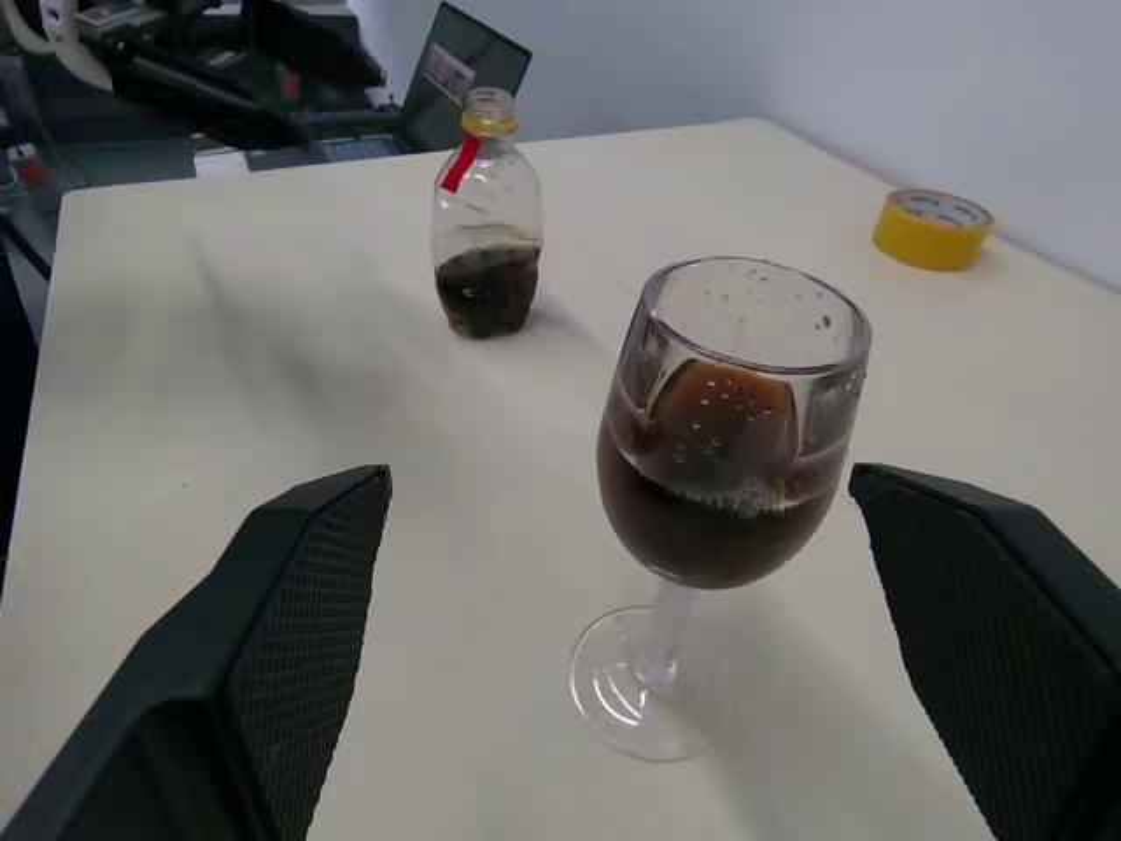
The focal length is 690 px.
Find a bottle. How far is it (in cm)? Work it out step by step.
Pixel: (486, 219)
Edges: (487, 88), (487, 337)
Span in the image = 337 − 88 = 249 px
True span ≈ 15.5 cm
Distance from the camera = focal length × true span ÷ span in the image = 690 × 15.5 ÷ 249 = 43.0 cm
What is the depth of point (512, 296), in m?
0.46
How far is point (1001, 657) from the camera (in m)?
0.07
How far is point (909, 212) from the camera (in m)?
0.62
